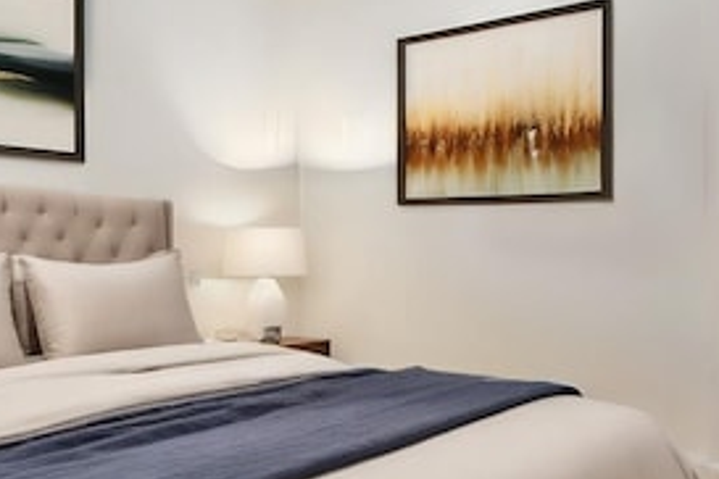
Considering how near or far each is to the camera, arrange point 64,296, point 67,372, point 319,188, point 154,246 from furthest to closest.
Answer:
point 319,188 → point 154,246 → point 64,296 → point 67,372

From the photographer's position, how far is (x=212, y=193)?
4436 millimetres

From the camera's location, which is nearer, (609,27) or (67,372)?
(67,372)

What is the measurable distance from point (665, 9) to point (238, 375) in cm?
260

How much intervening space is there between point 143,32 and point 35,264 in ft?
5.03

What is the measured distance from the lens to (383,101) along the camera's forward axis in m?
4.70

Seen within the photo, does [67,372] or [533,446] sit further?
[67,372]

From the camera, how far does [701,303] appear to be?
3.94 metres

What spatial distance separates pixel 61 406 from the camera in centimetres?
193

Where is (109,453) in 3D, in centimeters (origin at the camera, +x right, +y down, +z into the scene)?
(-50, 43, 164)

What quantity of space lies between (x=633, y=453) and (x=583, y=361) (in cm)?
206

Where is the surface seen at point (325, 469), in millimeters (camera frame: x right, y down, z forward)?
(-71, 435, 1630)

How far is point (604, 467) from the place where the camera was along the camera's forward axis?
1997 mm

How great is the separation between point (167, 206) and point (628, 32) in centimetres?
220

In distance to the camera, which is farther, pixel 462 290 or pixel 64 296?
pixel 462 290

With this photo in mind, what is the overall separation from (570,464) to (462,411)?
324 mm

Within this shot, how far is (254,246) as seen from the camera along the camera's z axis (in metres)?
4.30

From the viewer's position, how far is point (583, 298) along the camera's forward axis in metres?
4.17

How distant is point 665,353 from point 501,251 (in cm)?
83

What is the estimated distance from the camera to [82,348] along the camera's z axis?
9.45 ft

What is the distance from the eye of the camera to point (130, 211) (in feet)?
12.5

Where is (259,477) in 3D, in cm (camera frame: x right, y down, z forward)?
(-18, 42, 149)

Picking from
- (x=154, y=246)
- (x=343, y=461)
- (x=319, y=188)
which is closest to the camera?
(x=343, y=461)
